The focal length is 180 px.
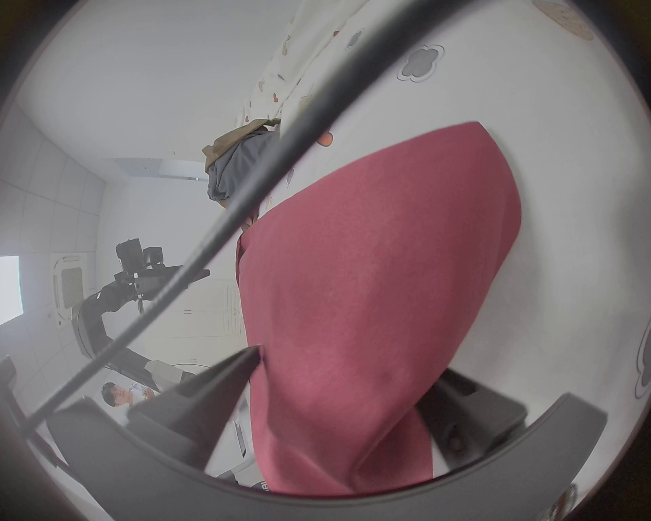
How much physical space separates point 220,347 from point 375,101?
2581 mm

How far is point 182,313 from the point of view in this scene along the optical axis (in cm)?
188.5

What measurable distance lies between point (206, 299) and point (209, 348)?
0.663 m

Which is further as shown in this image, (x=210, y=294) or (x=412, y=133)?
(x=210, y=294)

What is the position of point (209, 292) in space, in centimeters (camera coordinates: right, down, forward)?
(-162.7, 44.5, 217.8)

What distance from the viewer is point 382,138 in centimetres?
12.1

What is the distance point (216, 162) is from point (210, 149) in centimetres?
5.2

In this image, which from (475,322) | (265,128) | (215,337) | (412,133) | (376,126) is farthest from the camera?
(215,337)

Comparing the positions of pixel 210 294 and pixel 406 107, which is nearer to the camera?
pixel 406 107

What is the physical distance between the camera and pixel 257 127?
44.2 centimetres

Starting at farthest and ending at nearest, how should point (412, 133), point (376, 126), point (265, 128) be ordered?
point (265, 128) → point (376, 126) → point (412, 133)

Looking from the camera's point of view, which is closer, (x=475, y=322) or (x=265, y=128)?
(x=475, y=322)

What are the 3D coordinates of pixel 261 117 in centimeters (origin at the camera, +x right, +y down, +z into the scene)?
(-31.9, -71.9, 70.4)

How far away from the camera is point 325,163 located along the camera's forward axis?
201mm

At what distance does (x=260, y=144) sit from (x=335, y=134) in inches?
14.76

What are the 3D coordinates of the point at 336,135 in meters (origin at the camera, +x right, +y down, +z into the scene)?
(0.014, -0.147, 0.180)

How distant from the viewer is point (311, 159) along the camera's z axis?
23.7cm

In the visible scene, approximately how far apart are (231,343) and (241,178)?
7.332ft

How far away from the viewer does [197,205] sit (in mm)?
2590

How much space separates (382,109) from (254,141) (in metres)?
0.465

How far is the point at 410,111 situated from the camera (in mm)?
96

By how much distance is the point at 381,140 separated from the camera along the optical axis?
123mm

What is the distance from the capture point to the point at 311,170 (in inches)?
9.23
